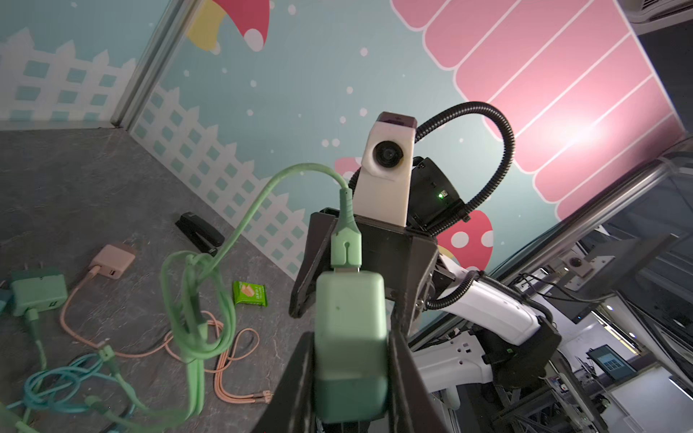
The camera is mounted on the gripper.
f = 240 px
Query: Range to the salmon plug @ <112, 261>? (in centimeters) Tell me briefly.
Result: Measured from the camera, the salmon plug @ <112, 261> is 36.8cm away.
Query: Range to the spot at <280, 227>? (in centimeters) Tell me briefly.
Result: Measured from the camera, the spot at <280, 227> is 69.4cm away.
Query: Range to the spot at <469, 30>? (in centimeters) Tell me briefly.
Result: Measured from the camera, the spot at <469, 30> is 52.3cm away.
